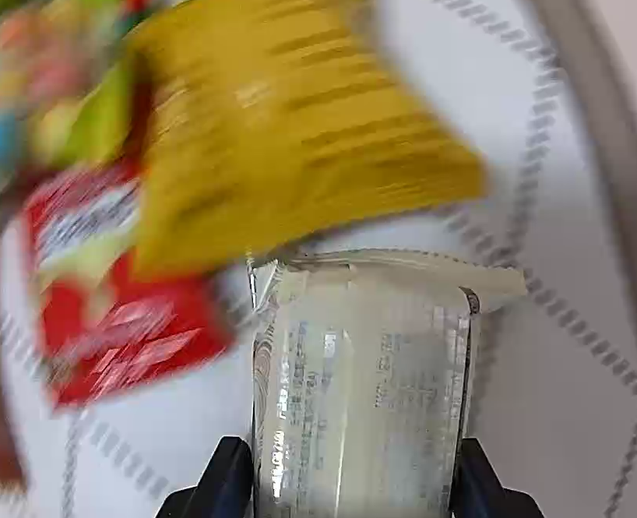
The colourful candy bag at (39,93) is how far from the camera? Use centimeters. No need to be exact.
14 cm

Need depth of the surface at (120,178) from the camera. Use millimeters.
138 mm

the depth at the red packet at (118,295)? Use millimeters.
131 mm

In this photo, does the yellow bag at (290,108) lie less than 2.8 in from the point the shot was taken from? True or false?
False

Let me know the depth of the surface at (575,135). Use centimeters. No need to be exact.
12 cm

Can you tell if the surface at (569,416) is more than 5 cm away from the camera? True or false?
True

